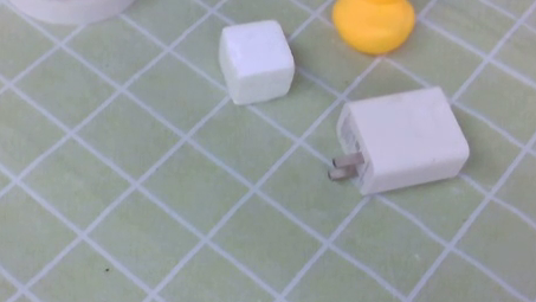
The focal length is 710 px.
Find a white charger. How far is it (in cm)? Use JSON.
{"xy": [404, 140], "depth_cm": 36.9}
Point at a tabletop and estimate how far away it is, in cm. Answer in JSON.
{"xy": [183, 276], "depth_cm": 36.1}
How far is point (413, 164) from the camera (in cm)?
36.5
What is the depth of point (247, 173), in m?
0.39
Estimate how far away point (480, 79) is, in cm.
42.7
